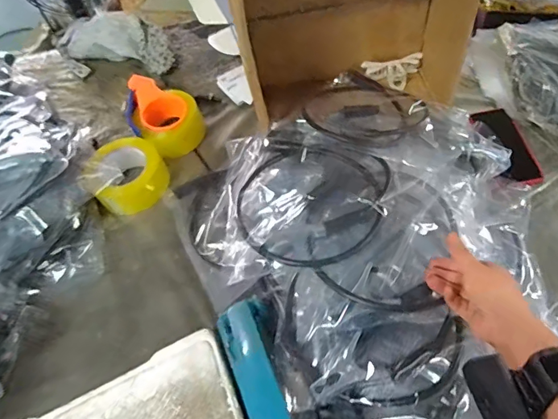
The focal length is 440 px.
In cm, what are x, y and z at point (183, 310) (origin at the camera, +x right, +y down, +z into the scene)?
(-13.7, 14.6, 70.9)

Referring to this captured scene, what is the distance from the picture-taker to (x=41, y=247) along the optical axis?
0.727m

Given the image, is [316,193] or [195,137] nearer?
[316,193]

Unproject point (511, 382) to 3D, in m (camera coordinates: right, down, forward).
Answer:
(0.192, 0.142, 0.357)

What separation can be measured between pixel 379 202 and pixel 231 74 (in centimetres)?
49.5

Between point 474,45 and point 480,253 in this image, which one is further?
point 474,45

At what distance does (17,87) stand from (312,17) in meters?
0.595

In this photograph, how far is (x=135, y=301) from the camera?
0.697 meters

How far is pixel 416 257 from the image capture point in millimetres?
548

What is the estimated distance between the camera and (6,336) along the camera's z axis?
2.316 feet

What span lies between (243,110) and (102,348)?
1.520 ft

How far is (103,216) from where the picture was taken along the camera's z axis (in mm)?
795

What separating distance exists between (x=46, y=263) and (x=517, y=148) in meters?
0.803

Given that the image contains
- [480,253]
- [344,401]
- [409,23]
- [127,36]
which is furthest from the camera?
[127,36]

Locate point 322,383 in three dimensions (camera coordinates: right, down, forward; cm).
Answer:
(4.9, 18.3, 49.4)

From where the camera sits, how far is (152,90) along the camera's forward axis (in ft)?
2.748

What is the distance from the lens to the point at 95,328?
677 millimetres

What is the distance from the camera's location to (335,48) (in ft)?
2.651

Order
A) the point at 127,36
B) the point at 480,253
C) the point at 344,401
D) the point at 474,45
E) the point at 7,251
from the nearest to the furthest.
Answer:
the point at 344,401 → the point at 480,253 → the point at 7,251 → the point at 474,45 → the point at 127,36

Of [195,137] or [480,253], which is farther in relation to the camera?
[195,137]

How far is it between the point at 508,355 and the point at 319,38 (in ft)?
2.005

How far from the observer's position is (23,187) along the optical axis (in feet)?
2.320

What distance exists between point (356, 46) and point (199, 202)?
413mm
